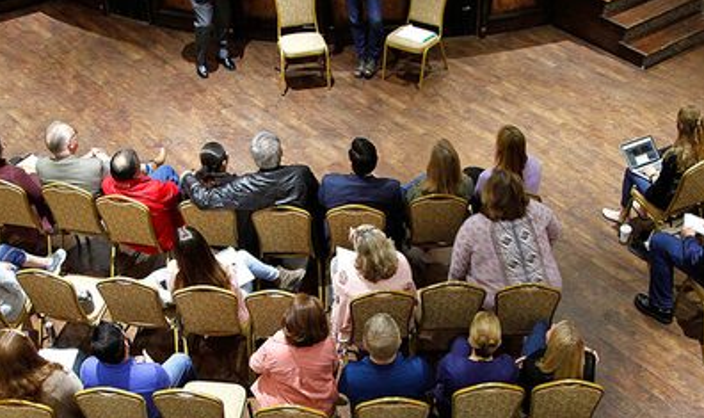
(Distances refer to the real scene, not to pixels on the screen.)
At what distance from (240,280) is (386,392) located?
142 centimetres

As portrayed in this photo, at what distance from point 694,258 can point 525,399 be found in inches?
69.6

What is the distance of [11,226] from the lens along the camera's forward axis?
276 inches

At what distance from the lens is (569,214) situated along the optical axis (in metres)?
7.58

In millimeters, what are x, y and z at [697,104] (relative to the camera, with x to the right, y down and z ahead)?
(3348, -1003, 9114)

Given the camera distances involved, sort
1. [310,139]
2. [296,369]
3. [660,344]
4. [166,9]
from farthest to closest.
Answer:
[166,9], [310,139], [660,344], [296,369]

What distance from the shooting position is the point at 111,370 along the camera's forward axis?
503cm

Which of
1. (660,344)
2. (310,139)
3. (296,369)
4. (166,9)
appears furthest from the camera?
(166,9)

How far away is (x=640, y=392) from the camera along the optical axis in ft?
19.7

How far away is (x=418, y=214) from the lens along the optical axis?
642 cm

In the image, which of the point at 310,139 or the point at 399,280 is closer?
the point at 399,280

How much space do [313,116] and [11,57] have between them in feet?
11.1

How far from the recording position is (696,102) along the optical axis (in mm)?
9124

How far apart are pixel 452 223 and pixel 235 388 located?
6.39ft

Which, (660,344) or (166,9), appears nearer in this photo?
(660,344)

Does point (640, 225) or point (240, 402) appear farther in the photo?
point (640, 225)

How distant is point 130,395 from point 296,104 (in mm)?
4586

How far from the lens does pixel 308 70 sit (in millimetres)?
9513

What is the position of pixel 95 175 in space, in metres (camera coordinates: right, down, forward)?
(-1.84, -0.23, 6.75)

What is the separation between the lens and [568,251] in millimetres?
7201

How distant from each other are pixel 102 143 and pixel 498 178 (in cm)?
413

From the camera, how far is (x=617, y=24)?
9747 millimetres

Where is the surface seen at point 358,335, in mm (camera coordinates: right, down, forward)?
(39, 778, 5676)
